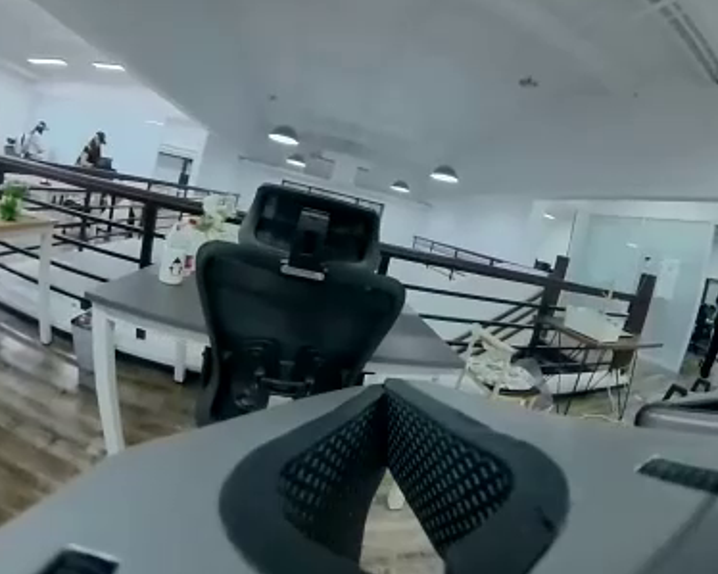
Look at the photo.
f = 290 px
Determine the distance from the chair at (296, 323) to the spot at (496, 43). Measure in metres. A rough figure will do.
3.4 m

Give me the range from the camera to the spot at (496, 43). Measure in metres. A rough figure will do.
2.2 m

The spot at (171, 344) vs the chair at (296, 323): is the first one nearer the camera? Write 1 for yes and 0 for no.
0

